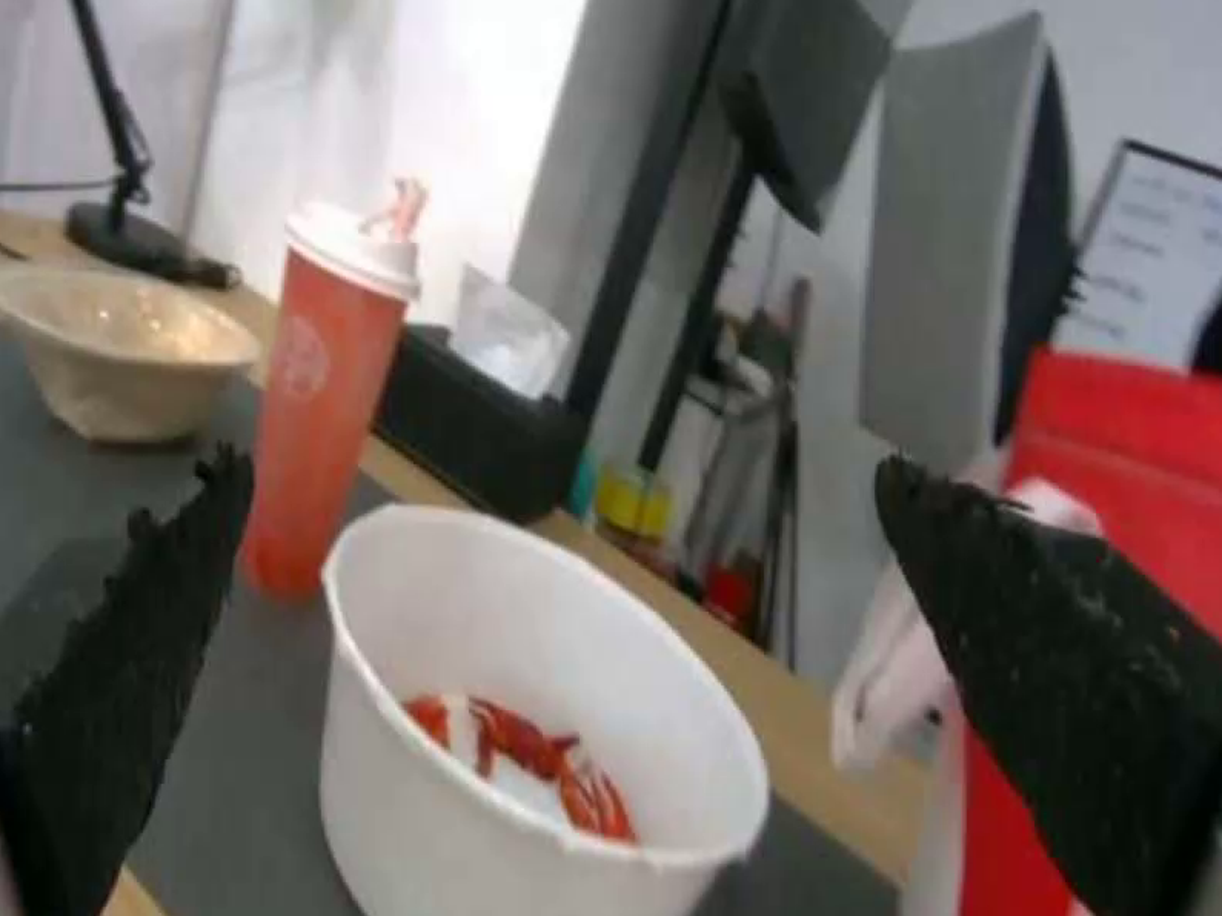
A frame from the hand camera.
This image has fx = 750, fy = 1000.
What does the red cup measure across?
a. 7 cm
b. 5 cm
a. 7 cm

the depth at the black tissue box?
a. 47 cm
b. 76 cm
b. 76 cm

